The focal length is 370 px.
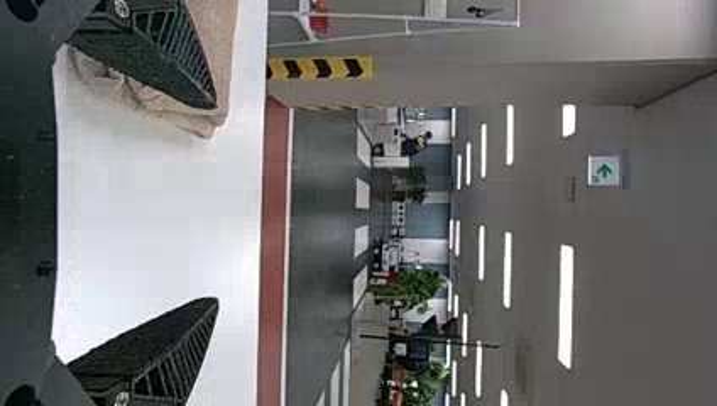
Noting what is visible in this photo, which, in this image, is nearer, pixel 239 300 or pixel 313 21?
pixel 239 300

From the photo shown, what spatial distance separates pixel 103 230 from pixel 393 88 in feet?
7.67

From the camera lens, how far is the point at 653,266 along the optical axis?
2.45 meters

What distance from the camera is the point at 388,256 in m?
9.44

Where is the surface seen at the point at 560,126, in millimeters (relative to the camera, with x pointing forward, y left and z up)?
(4120, -2218, 852)

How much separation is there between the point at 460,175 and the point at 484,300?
4.79m

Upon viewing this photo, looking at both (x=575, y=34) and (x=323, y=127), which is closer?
(x=575, y=34)

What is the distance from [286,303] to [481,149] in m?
6.96

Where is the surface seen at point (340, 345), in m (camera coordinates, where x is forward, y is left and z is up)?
(5.564, 0.353, -2.194)

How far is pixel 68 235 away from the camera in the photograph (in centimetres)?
27.7

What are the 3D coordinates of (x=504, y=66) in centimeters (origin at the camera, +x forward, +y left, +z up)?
(208.5, -80.3, 76.9)

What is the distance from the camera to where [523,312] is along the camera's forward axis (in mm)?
5311

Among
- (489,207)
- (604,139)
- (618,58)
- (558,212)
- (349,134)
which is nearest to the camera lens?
(618,58)

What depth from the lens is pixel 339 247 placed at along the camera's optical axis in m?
5.31

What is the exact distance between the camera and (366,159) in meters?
7.85

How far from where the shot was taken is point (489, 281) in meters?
7.50

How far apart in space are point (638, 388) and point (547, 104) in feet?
6.97

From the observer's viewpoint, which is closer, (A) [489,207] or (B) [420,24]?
(B) [420,24]

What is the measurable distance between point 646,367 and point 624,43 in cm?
213.7

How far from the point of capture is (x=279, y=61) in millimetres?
2223

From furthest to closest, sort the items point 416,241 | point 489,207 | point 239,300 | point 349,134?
point 416,241, point 489,207, point 349,134, point 239,300

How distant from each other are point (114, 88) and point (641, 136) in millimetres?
3231

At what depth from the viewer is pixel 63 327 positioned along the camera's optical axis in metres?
0.28
